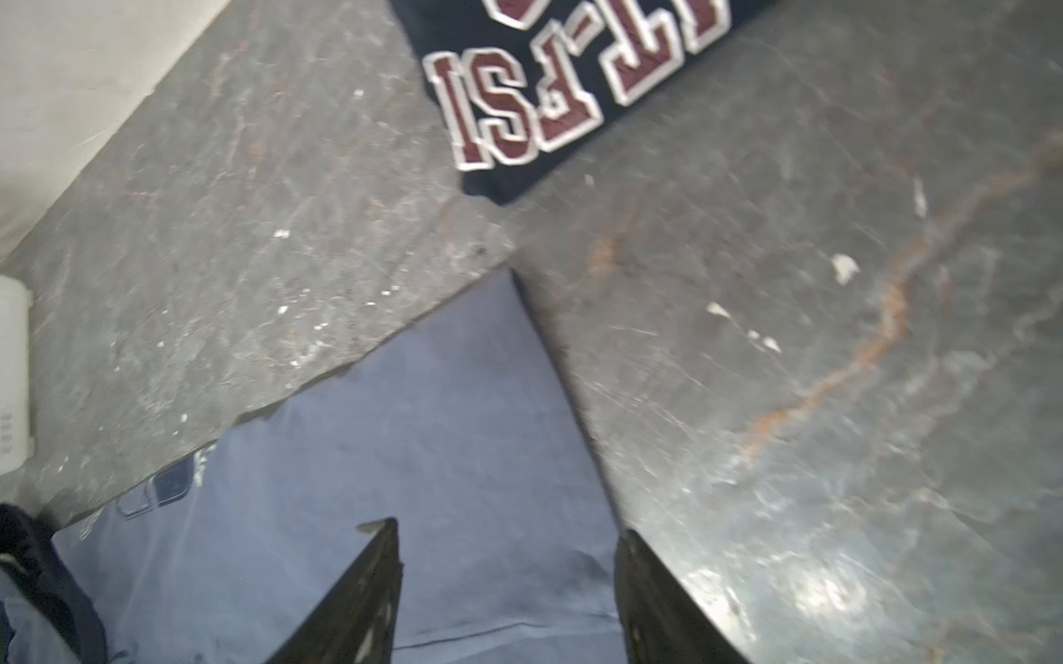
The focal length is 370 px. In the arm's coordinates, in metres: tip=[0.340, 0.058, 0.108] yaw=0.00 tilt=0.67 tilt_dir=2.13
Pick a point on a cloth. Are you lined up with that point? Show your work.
Cloth: at (440, 439)
Spot straight below the gripper: (583, 457)
Offset right in the image ≈ -0.082 m
Offset up in the image ≈ 0.005 m
Image right, in the arm's axes = (cos(yaw), sin(yaw)) = (cos(0.00), sin(0.00)) = (1.000, 0.000)
Image up, in the arm's axes = (-sin(yaw), cos(yaw)) = (0.000, 1.000)
Move = offset right * image right + offset up * image up = -0.082 * (1.000, 0.000) + 0.005 * (0.000, 1.000) = (-0.082, 0.005) m
Target = tip + move = (0.340, 0.058) + (-0.082, 0.005) = (0.258, 0.063) m
Distance to move = sqrt((-0.082)^2 + 0.005^2) = 0.082 m
Lined up (within 0.02 m)? 0.082 >= 0.02, so no
